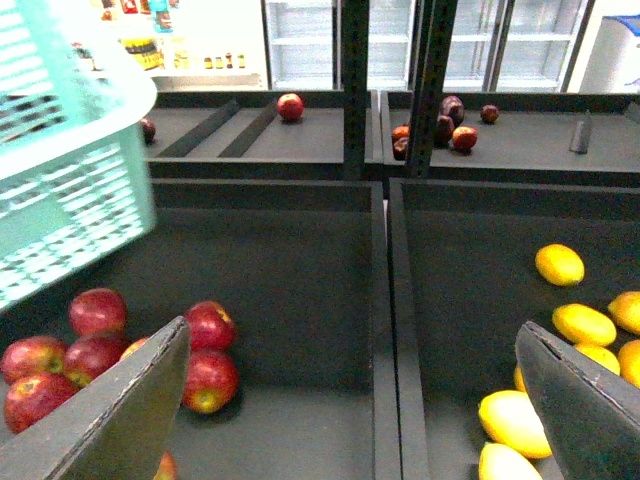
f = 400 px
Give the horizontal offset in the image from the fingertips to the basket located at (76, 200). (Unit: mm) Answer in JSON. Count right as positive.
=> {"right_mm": -230}
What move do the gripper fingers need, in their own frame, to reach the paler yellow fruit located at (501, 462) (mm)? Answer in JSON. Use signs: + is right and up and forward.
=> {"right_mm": 176, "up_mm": -324, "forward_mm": 162}
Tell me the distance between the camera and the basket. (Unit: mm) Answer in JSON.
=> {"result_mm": 358}
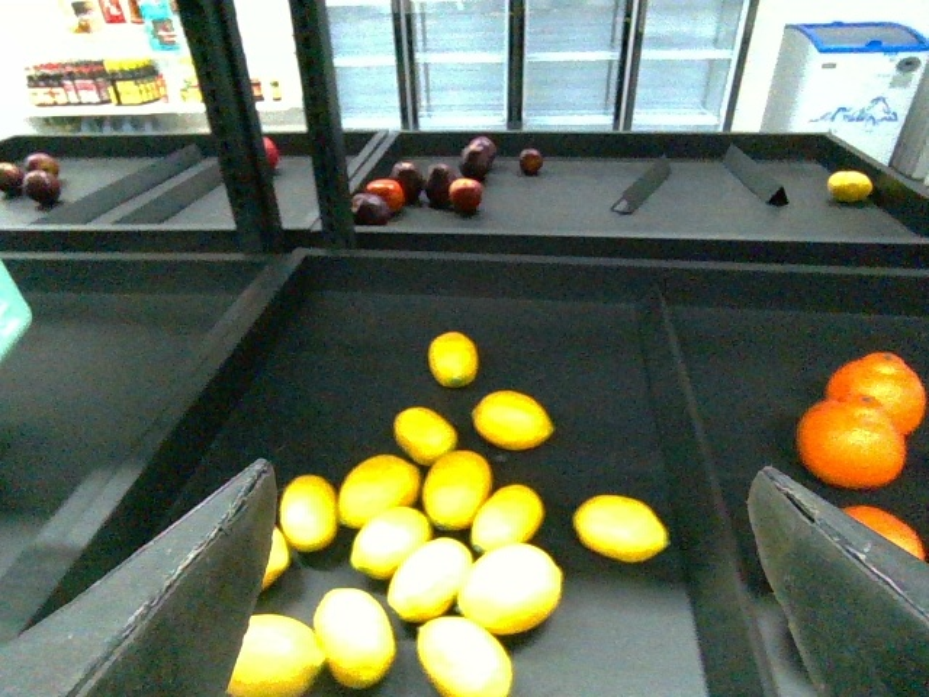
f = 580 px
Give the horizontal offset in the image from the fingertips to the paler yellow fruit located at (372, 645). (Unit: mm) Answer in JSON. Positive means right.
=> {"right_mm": -76}
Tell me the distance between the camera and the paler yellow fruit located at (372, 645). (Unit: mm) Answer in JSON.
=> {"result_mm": 421}
